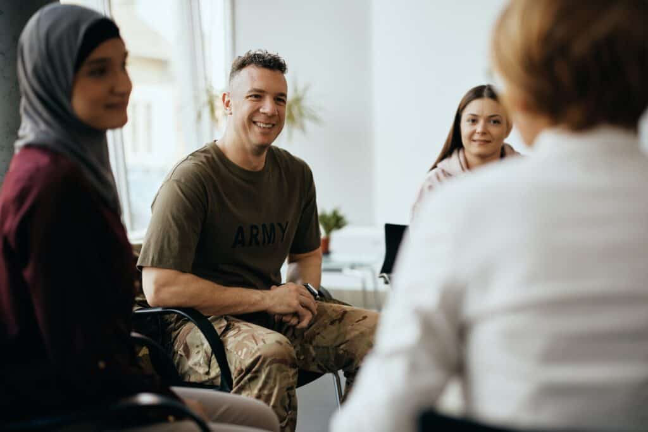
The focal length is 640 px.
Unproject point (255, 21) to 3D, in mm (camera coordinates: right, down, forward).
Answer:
(-604, -1716, 5594)

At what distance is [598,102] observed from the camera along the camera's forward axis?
0.84 meters

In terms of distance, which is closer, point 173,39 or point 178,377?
point 178,377

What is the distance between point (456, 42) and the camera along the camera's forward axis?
15.6ft

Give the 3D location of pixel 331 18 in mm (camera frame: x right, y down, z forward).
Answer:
(66, -1646, 5281)

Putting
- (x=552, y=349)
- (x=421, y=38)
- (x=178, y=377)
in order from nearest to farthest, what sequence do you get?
(x=552, y=349)
(x=178, y=377)
(x=421, y=38)

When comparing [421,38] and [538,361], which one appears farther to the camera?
[421,38]

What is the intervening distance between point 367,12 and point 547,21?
454 cm

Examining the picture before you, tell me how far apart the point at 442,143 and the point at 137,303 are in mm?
3223

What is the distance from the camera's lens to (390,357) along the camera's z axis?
831 millimetres

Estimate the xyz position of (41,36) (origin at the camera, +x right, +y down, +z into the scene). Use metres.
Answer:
(-0.57, -0.36, 1.29)

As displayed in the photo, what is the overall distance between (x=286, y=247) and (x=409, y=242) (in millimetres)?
1563

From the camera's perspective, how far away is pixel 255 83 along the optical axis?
7.95 ft

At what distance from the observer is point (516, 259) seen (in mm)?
792

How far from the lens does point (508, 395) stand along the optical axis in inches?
31.9

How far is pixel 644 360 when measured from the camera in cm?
80

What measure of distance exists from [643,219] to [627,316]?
126 mm

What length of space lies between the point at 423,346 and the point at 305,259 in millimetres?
1762

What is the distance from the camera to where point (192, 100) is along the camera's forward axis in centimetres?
551

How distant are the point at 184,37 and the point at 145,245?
3.78m

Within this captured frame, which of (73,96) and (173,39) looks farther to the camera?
(173,39)

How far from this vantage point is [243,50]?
18.4 feet

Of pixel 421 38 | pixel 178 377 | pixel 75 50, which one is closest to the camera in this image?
pixel 75 50
